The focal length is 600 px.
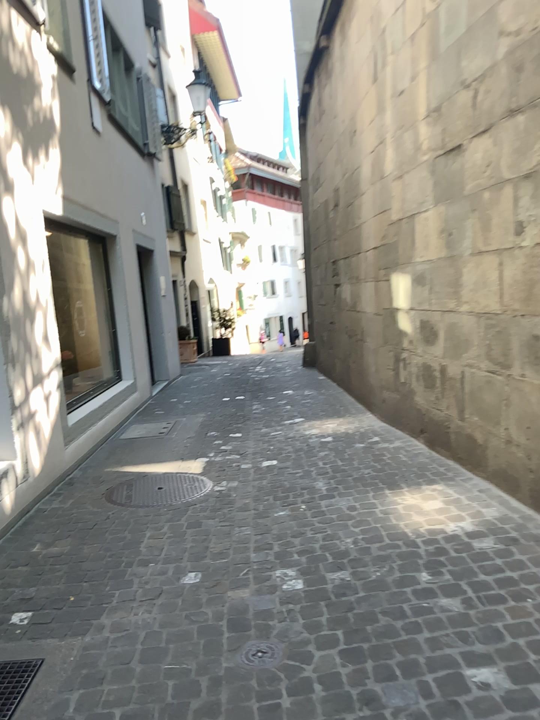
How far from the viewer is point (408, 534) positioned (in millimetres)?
2994

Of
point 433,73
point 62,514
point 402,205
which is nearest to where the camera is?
point 62,514

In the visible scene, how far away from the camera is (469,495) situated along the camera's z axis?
3.42 m

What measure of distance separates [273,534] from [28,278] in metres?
2.51

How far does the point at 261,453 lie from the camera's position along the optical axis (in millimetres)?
4887

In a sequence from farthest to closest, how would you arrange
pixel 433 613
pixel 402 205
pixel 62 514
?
1. pixel 402 205
2. pixel 62 514
3. pixel 433 613

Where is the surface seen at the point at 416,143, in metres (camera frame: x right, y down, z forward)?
(1.04, -1.54, 4.31)

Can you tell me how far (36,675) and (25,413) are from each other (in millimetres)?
2140

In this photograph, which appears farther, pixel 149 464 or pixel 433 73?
pixel 149 464

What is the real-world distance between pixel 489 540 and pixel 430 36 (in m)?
3.26

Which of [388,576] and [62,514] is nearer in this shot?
[388,576]

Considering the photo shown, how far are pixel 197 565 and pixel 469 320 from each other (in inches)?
84.1

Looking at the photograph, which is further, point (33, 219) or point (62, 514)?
point (33, 219)

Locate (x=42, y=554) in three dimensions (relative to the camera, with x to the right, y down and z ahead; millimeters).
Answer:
(-1217, 1043, 3184)

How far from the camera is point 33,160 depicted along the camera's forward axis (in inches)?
175

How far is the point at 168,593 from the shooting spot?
2.67 m

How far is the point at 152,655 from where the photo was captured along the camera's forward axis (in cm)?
222

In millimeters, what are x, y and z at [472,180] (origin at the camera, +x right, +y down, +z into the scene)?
(1181, -1043, 3512)

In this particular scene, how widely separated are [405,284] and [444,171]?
1067 millimetres

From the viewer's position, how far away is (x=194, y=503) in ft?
12.5

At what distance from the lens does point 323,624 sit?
7.56 feet

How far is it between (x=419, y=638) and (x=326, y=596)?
46 centimetres

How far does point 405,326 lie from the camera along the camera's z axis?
4789 mm
